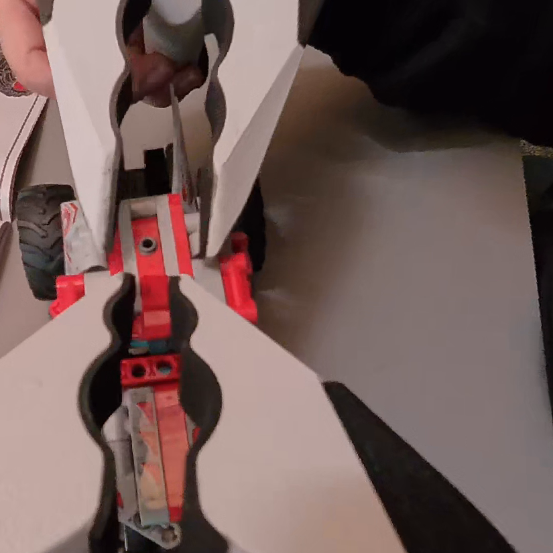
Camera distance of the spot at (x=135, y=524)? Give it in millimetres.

146 millimetres

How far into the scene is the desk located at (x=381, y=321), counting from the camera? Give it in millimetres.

290 millimetres

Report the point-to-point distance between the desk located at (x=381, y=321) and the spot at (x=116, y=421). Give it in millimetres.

174 millimetres

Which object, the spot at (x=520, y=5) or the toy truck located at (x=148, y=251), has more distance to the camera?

the spot at (x=520, y=5)

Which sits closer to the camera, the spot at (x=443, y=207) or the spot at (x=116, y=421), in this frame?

the spot at (x=116, y=421)

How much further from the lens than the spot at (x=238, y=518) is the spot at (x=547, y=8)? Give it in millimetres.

236 millimetres

